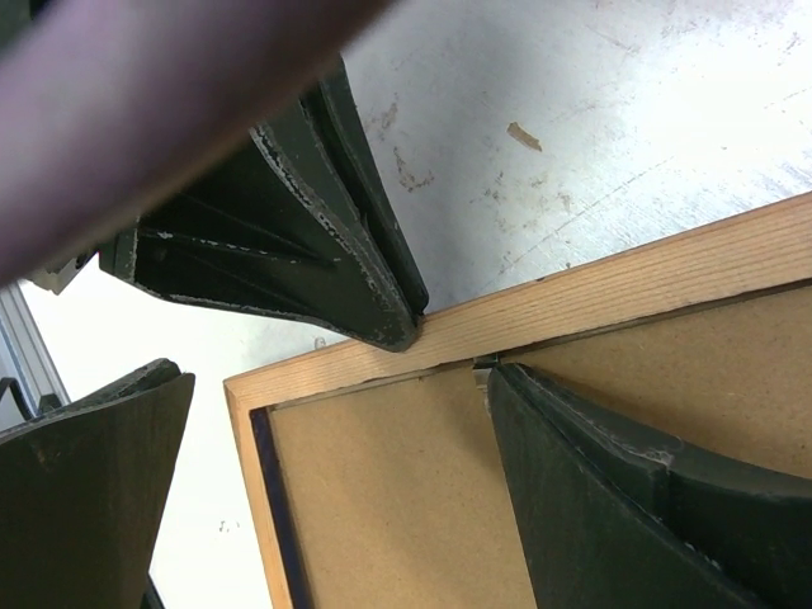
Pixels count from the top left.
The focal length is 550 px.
the black strip at (x=259, y=415) lateral side:
left
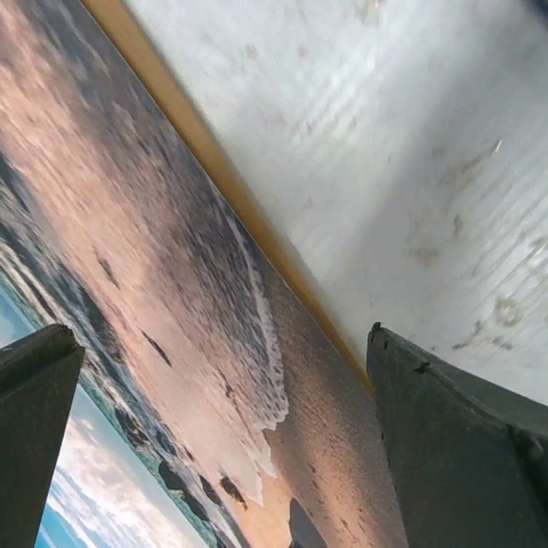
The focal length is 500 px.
the board at (x=34, y=214) lateral side:
left
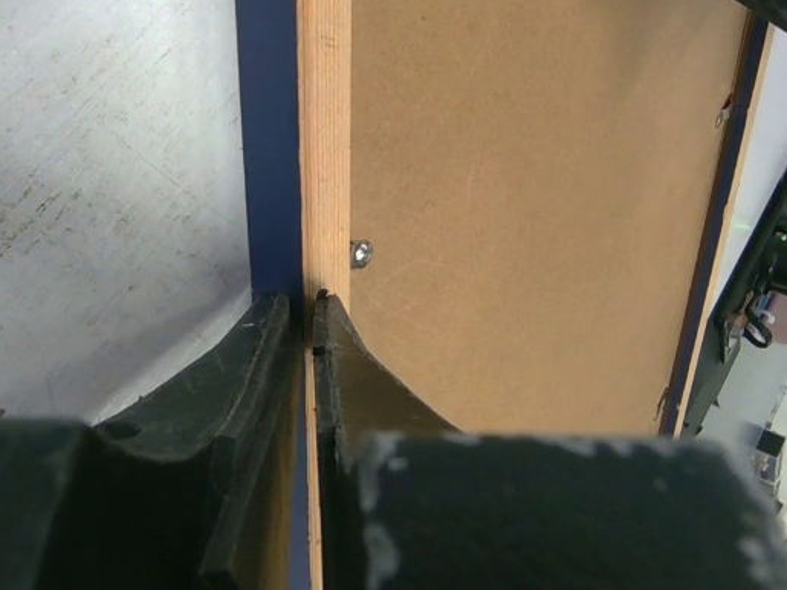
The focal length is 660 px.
the black strip at (x=754, y=38) lateral side:
right
